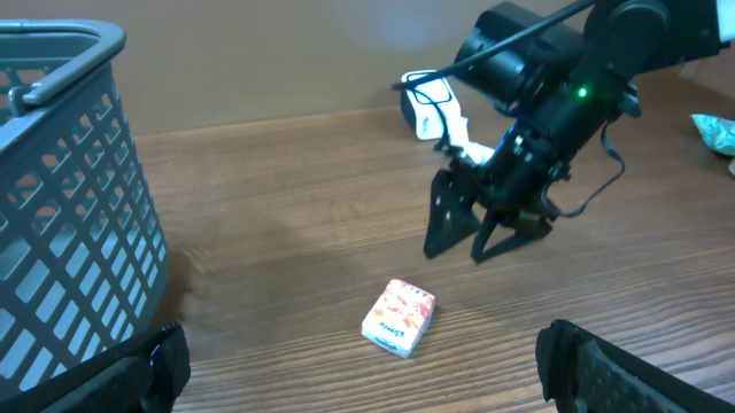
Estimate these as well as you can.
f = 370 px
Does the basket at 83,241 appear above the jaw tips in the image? Yes
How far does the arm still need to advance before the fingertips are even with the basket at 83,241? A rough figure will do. About 17 centimetres
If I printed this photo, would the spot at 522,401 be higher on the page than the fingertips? No
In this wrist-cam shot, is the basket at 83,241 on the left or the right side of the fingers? Left
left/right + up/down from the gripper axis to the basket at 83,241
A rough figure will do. 21 centimetres to the left, 7 centimetres down
